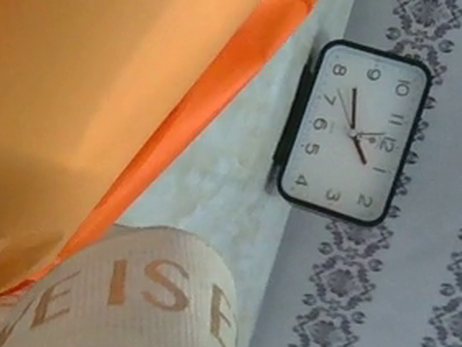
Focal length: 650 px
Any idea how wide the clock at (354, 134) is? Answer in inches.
About 4.0 in across.
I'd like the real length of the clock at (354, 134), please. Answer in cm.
around 14.6 cm
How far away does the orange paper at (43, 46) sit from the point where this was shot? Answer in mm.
Approximately 107 mm.
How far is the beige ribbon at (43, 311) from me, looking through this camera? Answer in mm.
The beige ribbon at (43, 311) sits about 104 mm away.
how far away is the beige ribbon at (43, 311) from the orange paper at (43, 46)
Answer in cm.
Approximately 4.3 cm.
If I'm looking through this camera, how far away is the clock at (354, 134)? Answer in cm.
The clock at (354, 134) sits about 54.2 cm away.
